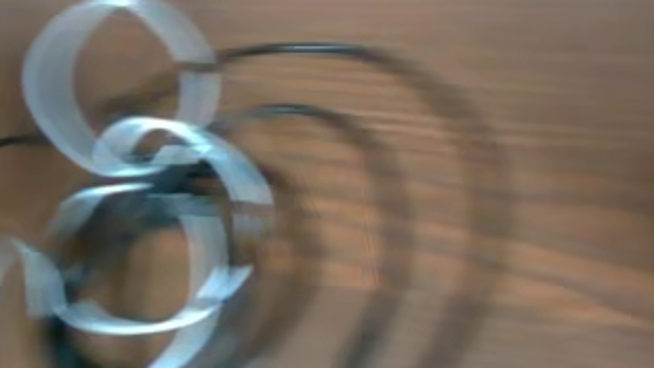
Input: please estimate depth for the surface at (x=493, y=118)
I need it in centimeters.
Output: About 32.9 cm.
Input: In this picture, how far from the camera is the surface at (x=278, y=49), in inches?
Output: About 14.9 in.
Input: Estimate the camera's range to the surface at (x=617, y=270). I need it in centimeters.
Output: About 28.6 cm.
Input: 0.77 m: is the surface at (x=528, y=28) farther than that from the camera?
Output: No.
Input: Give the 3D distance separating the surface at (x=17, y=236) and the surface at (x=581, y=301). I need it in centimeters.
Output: About 29.7 cm.
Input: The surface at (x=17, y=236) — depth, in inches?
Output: About 15.1 in.
